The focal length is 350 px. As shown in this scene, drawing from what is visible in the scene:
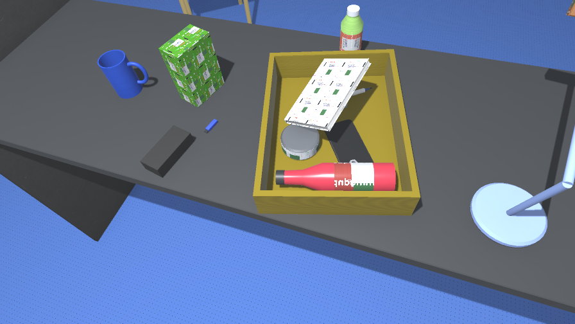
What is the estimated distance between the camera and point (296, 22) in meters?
2.45

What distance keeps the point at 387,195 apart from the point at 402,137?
5.64 inches

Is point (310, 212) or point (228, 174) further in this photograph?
point (228, 174)

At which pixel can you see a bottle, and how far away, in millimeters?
(342,177), 676 millimeters

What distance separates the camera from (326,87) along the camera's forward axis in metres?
0.77

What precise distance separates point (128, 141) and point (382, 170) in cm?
59.3

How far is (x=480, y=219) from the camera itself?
65.0cm

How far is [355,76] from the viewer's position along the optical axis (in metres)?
0.74

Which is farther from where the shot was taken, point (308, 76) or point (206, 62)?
point (308, 76)

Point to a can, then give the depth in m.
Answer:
[300, 141], 0.757 m

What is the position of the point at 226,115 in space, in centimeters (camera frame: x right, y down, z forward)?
(-14.9, -11.5, 86.8)

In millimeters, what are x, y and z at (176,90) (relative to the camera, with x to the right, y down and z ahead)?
(-292, -187, 930)

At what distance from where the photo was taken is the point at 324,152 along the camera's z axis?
2.560 ft

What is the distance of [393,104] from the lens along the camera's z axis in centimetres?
79.6

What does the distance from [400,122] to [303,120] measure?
19.9cm

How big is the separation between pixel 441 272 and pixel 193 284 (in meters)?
1.13

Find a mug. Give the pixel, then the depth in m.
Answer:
(122, 73), 0.868 m

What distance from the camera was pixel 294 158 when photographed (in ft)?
2.52

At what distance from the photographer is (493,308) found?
4.431ft
